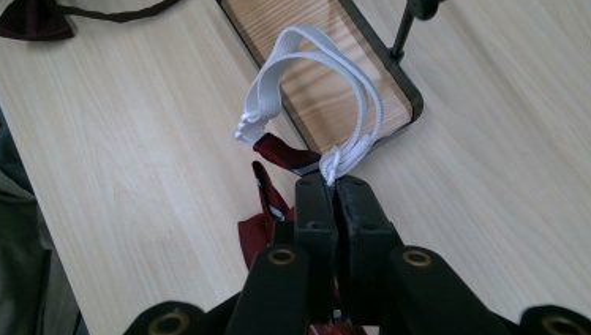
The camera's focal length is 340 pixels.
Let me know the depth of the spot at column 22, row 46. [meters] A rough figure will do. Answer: 0.33 meters.
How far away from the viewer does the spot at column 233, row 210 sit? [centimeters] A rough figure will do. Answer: 29 centimeters.
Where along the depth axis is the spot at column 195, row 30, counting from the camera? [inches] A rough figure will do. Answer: 13 inches.
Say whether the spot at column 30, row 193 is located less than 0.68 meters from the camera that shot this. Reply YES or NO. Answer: YES.
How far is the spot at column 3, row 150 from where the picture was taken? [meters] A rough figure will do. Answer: 0.37 meters.
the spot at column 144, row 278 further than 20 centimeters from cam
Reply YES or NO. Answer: YES.
